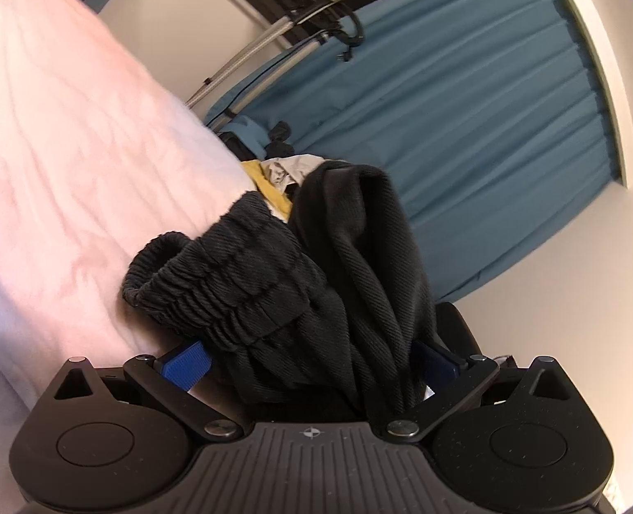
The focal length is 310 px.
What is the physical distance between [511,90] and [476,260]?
1.062 m

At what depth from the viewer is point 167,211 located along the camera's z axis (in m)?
0.233

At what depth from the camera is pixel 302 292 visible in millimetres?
124

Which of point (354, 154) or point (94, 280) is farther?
point (354, 154)

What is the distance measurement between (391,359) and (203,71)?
149.1cm

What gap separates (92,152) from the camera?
18.3 centimetres

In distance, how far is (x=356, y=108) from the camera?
1.266 meters

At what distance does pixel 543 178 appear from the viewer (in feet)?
4.784

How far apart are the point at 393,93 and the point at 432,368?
1.407m

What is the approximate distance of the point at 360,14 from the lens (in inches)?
37.98

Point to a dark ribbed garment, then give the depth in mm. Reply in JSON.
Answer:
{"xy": [316, 286], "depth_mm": 125}

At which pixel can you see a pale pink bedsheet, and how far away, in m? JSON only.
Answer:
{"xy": [77, 187], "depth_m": 0.161}

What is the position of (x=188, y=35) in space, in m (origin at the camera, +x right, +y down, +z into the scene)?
(-0.585, -1.032, 1.069)

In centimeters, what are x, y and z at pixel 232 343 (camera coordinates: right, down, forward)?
(-3.5, 3.6, 12.4)

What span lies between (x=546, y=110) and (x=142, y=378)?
6.417 ft

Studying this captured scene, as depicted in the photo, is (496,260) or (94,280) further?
(496,260)

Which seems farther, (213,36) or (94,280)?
(213,36)

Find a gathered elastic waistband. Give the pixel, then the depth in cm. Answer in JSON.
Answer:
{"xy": [217, 269], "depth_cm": 12.3}

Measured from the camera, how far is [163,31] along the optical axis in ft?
3.396

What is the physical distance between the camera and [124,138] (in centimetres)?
22.1
